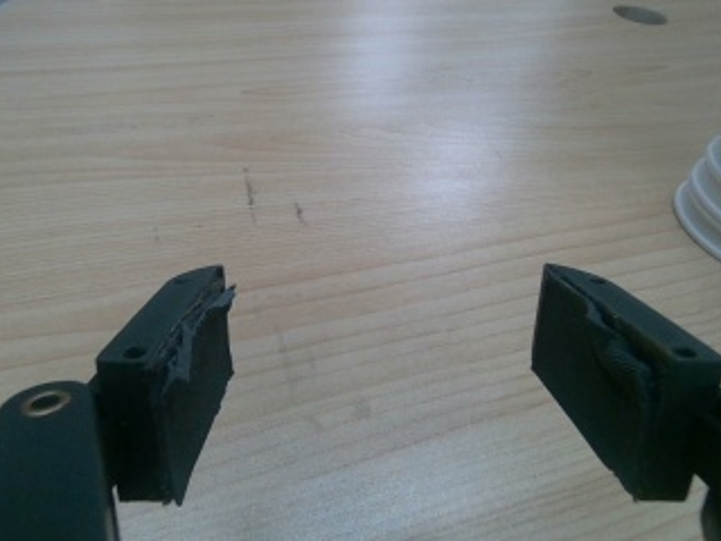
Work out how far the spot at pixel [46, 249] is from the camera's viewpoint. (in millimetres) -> About 193 millimetres.
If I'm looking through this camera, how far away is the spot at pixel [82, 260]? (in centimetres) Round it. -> Somewhere near 19 centimetres.
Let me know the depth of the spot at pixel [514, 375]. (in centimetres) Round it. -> 18 centimetres, roughly.
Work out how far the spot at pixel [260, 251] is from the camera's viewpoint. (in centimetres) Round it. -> Roughly 21 centimetres from the viewpoint.
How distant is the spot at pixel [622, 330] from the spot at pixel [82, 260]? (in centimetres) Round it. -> It comes to 19 centimetres.
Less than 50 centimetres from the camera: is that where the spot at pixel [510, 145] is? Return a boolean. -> True
